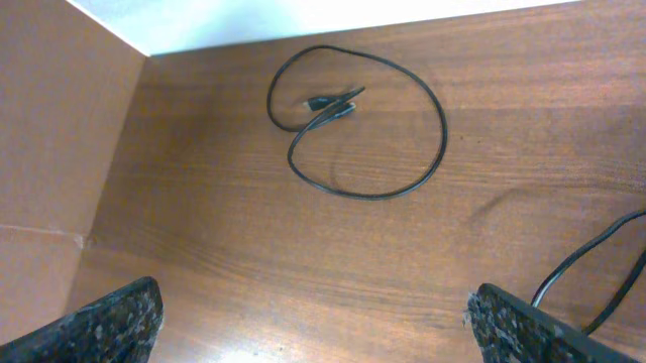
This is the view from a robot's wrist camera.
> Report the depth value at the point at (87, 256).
25.2 in
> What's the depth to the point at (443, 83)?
17.7 in
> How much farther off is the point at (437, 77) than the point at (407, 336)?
2.8 in
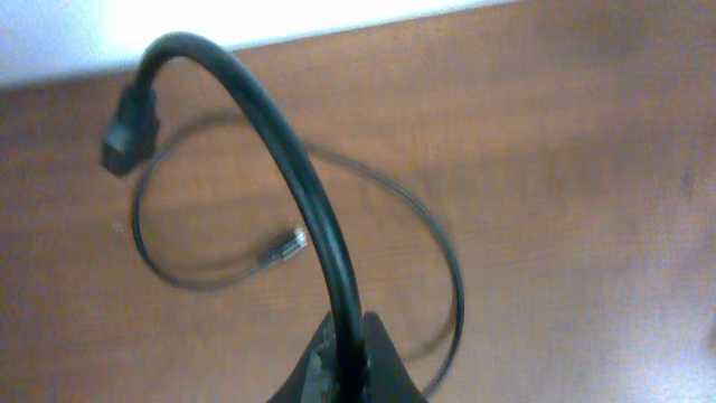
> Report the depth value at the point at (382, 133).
13.0 in
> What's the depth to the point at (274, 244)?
12.6 in
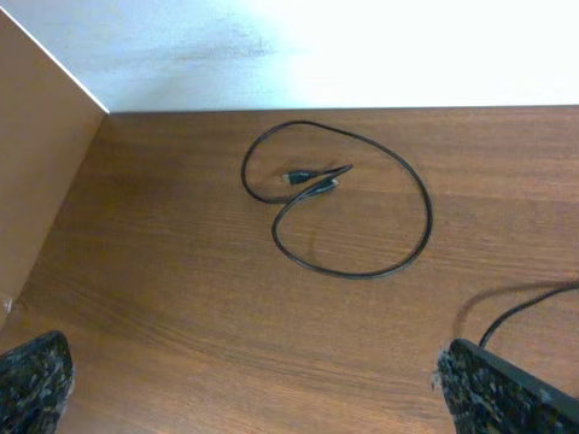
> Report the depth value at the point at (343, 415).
17.7 in
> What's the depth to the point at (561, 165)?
20.0 in
